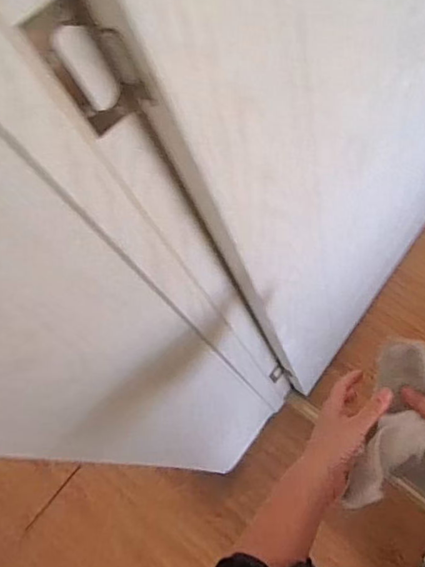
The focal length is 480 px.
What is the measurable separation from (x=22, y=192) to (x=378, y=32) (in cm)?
45.1

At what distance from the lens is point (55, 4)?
299 mm

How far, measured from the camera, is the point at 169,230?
20.79 inches

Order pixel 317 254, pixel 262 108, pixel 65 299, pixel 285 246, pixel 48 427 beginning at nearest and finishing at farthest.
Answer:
pixel 262 108, pixel 65 299, pixel 48 427, pixel 285 246, pixel 317 254

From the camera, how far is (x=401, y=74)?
0.67 metres

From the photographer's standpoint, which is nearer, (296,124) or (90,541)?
(296,124)

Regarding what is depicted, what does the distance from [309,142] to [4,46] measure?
34.8 centimetres

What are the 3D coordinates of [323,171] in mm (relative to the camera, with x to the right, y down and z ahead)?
(157, -158, 644)

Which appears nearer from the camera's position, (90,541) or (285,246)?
(285,246)

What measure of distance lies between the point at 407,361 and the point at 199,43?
0.45m

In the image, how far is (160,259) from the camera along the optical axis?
0.55 meters

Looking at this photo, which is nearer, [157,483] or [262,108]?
[262,108]

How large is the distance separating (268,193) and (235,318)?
347mm

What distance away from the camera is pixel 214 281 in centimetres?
68.0

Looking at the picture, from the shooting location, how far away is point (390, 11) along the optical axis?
1.782 feet

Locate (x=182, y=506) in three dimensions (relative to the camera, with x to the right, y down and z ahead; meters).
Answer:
(-0.060, 0.662, 1.623)

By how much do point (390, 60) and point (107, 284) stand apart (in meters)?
0.47

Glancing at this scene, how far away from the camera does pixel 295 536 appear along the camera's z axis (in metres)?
0.48

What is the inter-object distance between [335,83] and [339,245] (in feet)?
1.47

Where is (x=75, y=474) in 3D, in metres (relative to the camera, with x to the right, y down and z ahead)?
(-0.401, 0.595, 1.789)

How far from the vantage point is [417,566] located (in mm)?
1359

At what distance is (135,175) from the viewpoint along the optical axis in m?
0.44

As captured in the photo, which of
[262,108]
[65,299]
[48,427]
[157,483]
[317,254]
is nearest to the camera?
[262,108]
